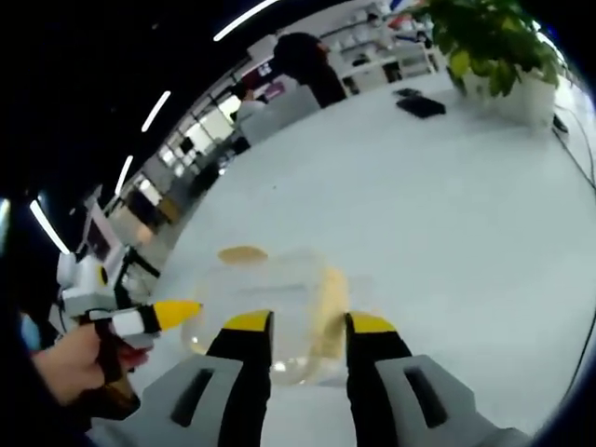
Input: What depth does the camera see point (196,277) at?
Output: approx. 373 millimeters
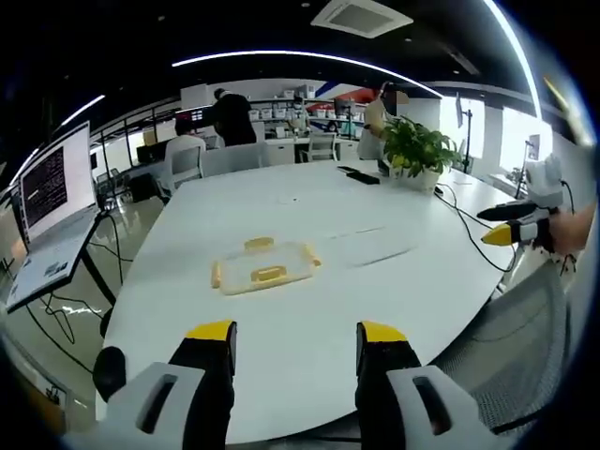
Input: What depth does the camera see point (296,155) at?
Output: approx. 3105 millimeters
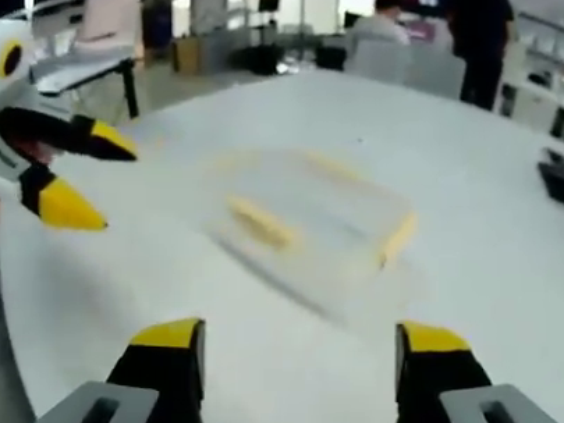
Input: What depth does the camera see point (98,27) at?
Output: approx. 625 millimeters
